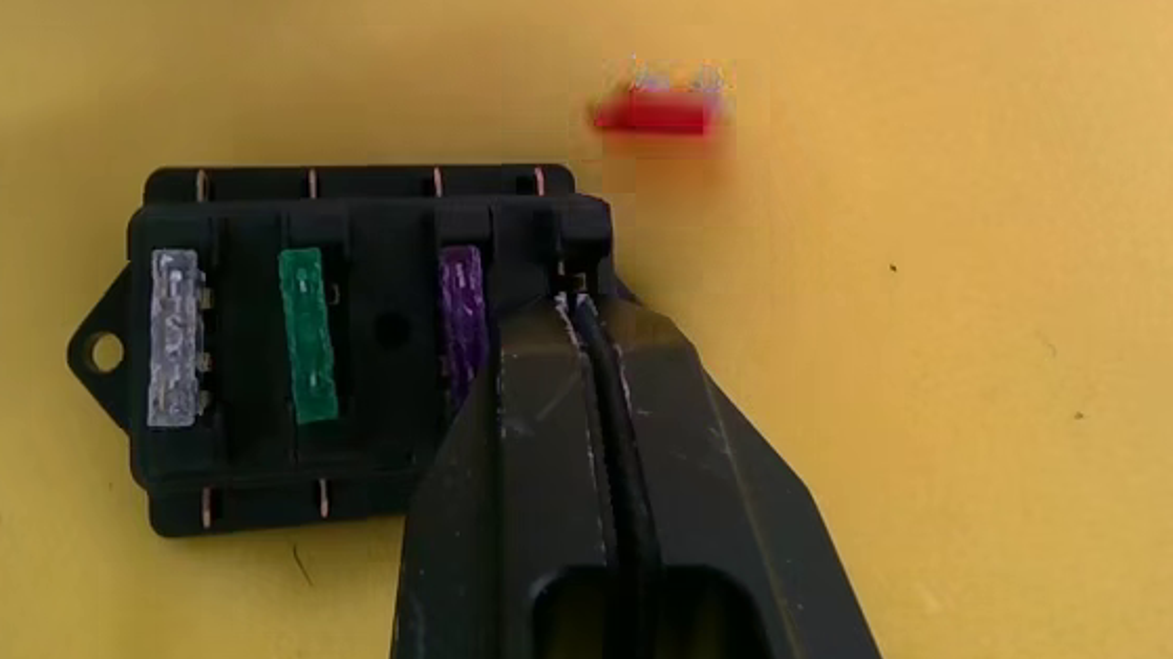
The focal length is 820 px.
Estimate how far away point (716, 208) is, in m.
0.128
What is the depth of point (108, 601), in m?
0.111
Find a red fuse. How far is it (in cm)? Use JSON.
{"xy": [653, 116], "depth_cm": 13.4}
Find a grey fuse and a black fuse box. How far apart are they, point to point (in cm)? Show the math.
Grey fuse: pixel (177, 338), depth ≈ 11.1 cm
Black fuse box: pixel (336, 357), depth ≈ 11.4 cm
Offset across the image ≈ 2.1 cm
Depth offset = 11.4 - 11.1 = 0.3 cm
Distance = √(offset across the image² + depth offset²) = √(2.1² + 0.3²) = 2.1 cm
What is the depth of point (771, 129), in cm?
13.2
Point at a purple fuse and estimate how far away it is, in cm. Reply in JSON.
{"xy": [460, 317], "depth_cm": 11.5}
